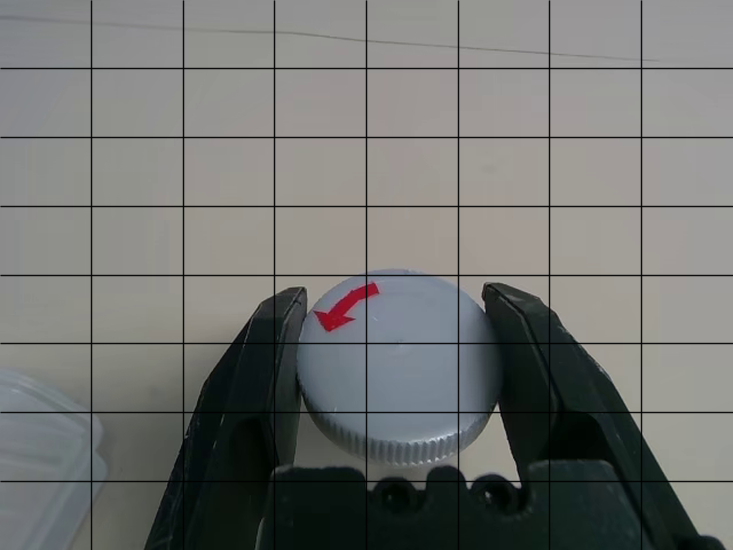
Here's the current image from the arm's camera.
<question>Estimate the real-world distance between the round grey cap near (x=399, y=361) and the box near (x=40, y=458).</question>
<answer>Between the round grey cap near (x=399, y=361) and the box near (x=40, y=458), the distance is 126 mm.</answer>
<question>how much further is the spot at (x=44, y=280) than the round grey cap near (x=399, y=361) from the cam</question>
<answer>The spot at (x=44, y=280) sits deeper in the scene than the round grey cap near (x=399, y=361), by 91 mm.</answer>
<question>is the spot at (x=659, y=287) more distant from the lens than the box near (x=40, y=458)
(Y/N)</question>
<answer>Y</answer>
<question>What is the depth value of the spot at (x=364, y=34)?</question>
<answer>The camera depth at the spot at (x=364, y=34) is 365 mm.</answer>
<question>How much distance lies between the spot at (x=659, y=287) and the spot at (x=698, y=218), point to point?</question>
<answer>The spot at (x=659, y=287) and the spot at (x=698, y=218) sit about 55 mm from each other.</answer>
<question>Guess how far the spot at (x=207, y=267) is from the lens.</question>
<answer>Along the camera's viewing axis, the spot at (x=207, y=267) is 200 mm out.</answer>
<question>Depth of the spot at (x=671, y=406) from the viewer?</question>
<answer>From where the picture was taken, the spot at (x=671, y=406) is about 152 mm away.</answer>
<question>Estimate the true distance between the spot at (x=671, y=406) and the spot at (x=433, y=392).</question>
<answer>From the spot at (x=671, y=406) to the spot at (x=433, y=392) it is 104 mm.</answer>
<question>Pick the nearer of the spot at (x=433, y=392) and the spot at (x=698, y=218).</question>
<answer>Looking at the spot at (x=433, y=392) and the spot at (x=698, y=218), what sits nearer the lens is the spot at (x=433, y=392).</answer>
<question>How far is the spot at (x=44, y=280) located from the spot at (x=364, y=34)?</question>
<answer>The distance from the spot at (x=44, y=280) to the spot at (x=364, y=34) is 295 mm.</answer>
